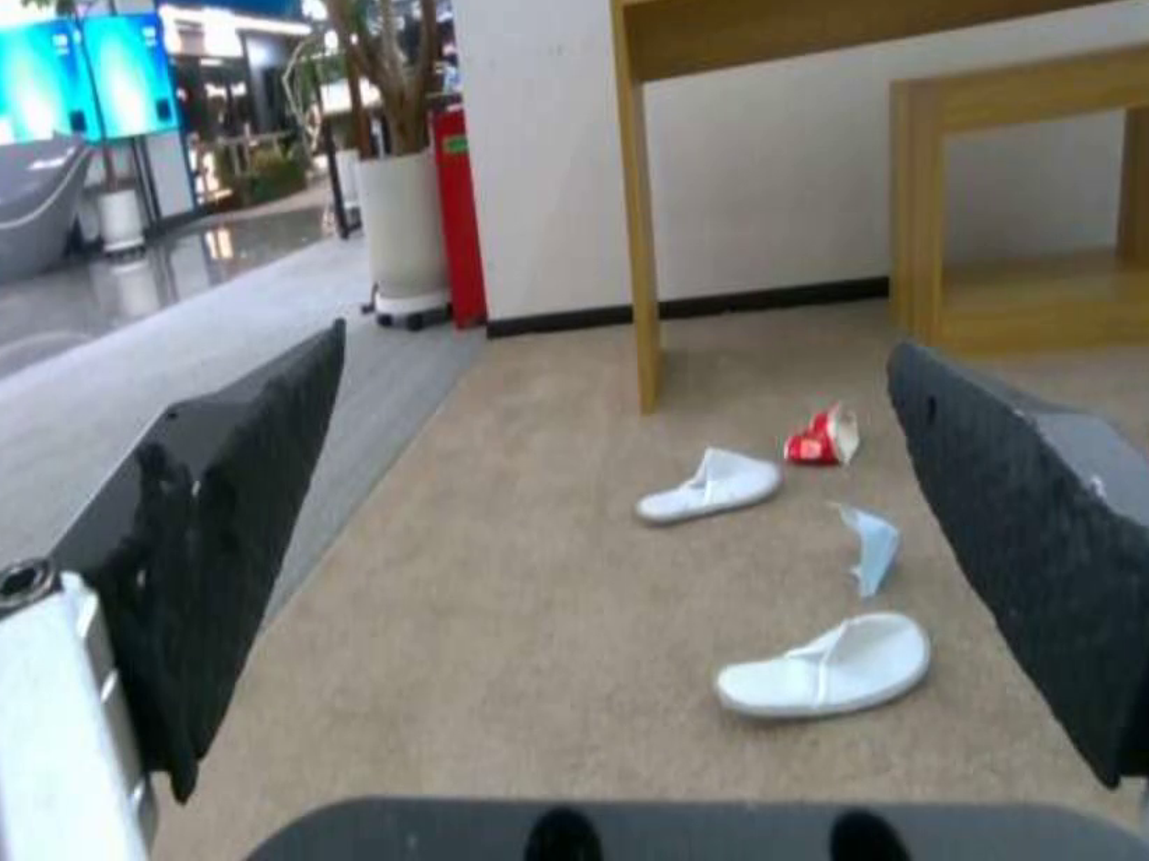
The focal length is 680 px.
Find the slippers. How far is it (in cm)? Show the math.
Position in the image: (830, 667)
Edges: (735, 711), (926, 638)
Size in pixels = sqrt((926 - 735)^2 + (711 - 638)^2) = 204 px
Real size ≈ 23.6 cm
Distance = focal length * real size / size in pixels = 680 * 23.6 / 204 = 78.7 cm
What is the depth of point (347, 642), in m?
0.988
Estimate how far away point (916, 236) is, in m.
1.647
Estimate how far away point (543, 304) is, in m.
2.139
